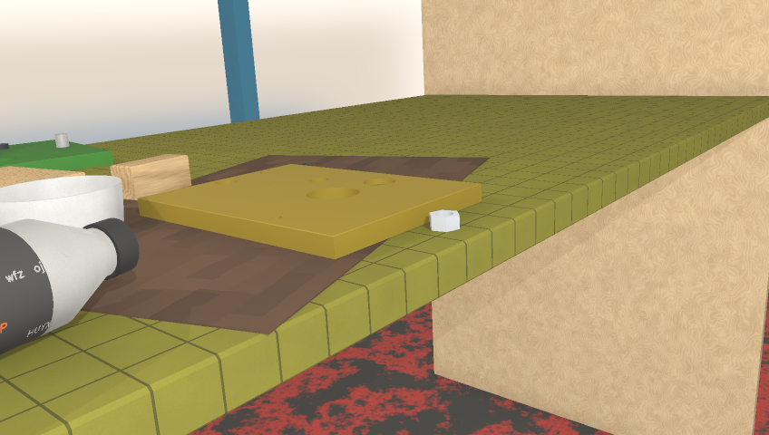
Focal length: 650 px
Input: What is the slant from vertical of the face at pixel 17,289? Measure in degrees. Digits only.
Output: 12
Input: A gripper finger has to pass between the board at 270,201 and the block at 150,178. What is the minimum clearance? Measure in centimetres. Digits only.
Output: 5
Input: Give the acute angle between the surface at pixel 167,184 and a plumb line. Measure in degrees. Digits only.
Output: 0
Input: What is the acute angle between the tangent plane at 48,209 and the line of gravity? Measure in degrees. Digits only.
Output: 2
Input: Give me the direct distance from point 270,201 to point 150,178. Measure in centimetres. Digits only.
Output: 17
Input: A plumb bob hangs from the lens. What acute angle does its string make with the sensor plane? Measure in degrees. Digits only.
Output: 15
